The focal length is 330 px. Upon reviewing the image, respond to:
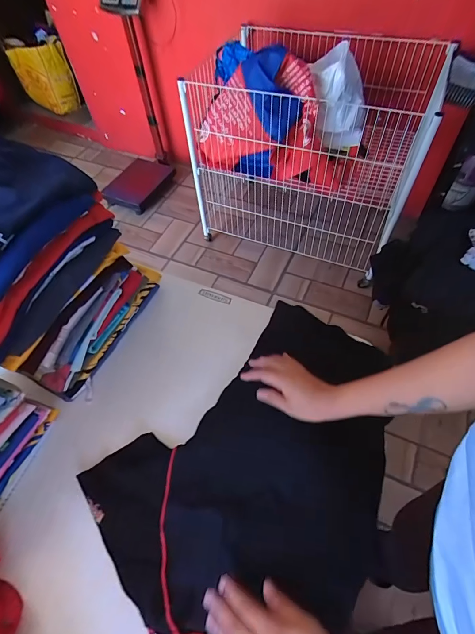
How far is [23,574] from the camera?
0.466 meters

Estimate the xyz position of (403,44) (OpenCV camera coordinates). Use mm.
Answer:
(655, -1076, 1310)

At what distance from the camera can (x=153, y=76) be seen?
1811mm

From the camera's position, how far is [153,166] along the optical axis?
2.109 m

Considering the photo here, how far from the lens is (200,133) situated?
1.334 m

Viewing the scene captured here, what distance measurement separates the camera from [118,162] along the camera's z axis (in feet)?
7.582

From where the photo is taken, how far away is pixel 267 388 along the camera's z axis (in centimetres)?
51.2

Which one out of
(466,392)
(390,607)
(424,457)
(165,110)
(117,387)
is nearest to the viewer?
(466,392)

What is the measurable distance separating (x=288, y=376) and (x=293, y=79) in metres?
1.106

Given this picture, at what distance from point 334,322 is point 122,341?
42.71 inches

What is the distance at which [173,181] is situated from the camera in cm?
216.7

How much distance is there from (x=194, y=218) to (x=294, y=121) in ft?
2.949

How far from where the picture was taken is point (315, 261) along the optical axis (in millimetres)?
1625

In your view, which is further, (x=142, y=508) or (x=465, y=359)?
(x=142, y=508)

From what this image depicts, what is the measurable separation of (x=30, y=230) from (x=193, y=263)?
1.359m

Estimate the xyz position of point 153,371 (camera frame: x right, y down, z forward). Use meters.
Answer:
(-0.167, 0.108, 0.662)

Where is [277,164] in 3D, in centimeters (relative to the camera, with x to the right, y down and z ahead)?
(16.4, -62.7, 136.0)

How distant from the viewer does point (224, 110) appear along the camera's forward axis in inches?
50.59

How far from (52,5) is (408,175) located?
2.168m

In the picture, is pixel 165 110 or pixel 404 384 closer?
pixel 404 384

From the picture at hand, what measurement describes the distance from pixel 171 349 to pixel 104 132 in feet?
7.670

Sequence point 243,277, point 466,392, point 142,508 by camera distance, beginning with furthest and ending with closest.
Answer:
point 243,277 > point 142,508 > point 466,392

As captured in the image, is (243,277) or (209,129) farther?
(243,277)
